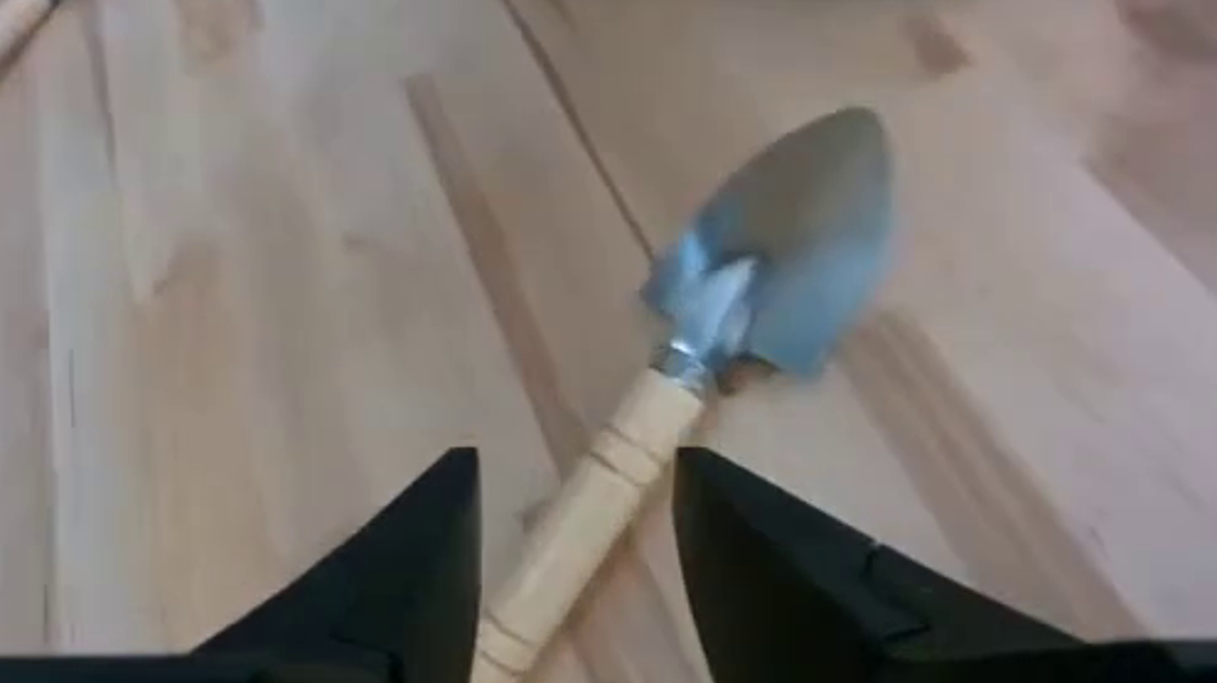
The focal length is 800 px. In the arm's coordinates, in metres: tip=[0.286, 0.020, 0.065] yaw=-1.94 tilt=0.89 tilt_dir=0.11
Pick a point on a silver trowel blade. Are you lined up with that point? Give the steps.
Silver trowel blade: pixel (797, 212)
Spot straight below the gripper: (742, 562)
Error right in the picture ≈ 0.023 m
Error up in the picture ≈ 0.073 m
Picture right, in the arm's axes = (cos(yaw), sin(yaw)) = (cos(-1.94), sin(-1.94)) = (-0.361, -0.933)
Picture up, in the arm's axes = (-sin(yaw), cos(yaw)) = (0.933, -0.361)
Move = error right · picture right + error up · picture up = 0.023 · (-0.361, -0.933) + 0.073 · (0.933, -0.361) = (0.060, -0.048) m
Target = tip + move = (0.286, 0.020) + (0.060, -0.048) = (0.346, -0.028) m
Length of the move = √(0.060² + (-0.048)²) = 0.077 m
Lined up (within 0.02 m)? 0.077 ≥ 0.02, so no
